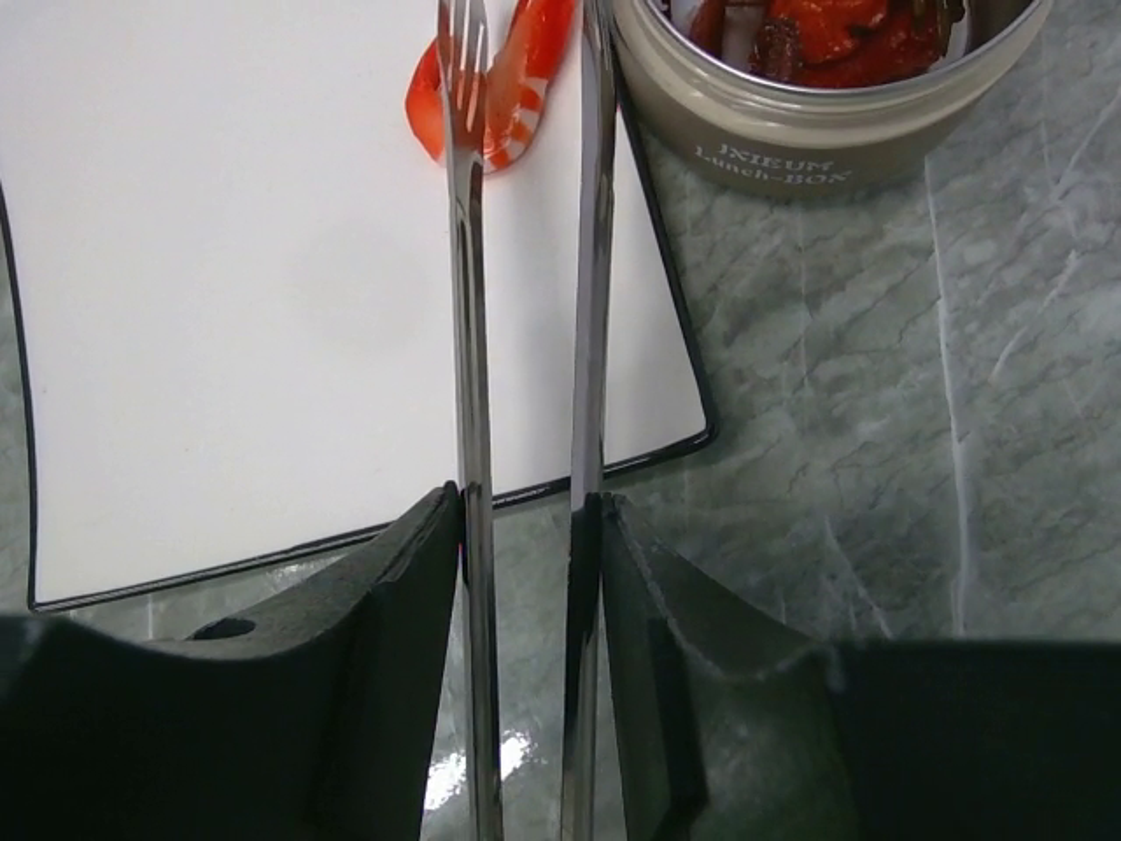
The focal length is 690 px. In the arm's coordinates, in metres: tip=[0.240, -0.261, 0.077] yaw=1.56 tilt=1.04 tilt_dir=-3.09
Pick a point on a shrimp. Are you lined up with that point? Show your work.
Shrimp: pixel (528, 62)
Going straight down, the gripper lands at: (560, 515)
Offset right in the image: about -0.009 m
Offset up in the image: about 0.138 m
Image right, in the arm's axes = (cos(yaw), sin(yaw)) = (cos(1.56), sin(1.56)) = (0.011, 1.000)
Image up, in the arm's axes = (-sin(yaw), cos(yaw)) = (-1.000, 0.011)
Move = offset right * image right + offset up * image up = -0.009 * (0.011, 1.000) + 0.138 * (-1.000, 0.011) = (-0.138, -0.007) m
Target = tip + move = (0.240, -0.261) + (-0.138, -0.007) = (0.102, -0.268) m
Distance to move = sqrt((-0.138)^2 + (-0.007)^2) = 0.138 m
Lined up (within 0.02 m)? 0.138 >= 0.02, so no
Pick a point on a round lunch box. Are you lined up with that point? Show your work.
Round lunch box: pixel (757, 135)
Going straight down, the gripper lands at: (560, 515)
Offset right in the image: about 0.054 m
Offset up in the image: about 0.097 m
Image right, in the arm's axes = (cos(yaw), sin(yaw)) = (cos(1.56), sin(1.56)) = (0.011, 1.000)
Image up, in the arm's axes = (-sin(yaw), cos(yaw)) = (-1.000, 0.011)
Move = offset right * image right + offset up * image up = 0.054 * (0.011, 1.000) + 0.097 * (-1.000, 0.011) = (-0.096, 0.055) m
Target = tip + move = (0.240, -0.261) + (-0.096, 0.055) = (0.144, -0.206) m
Distance to move = sqrt((-0.096)^2 + 0.055^2) = 0.111 m
Lined up (within 0.02 m)? 0.111 >= 0.02, so no
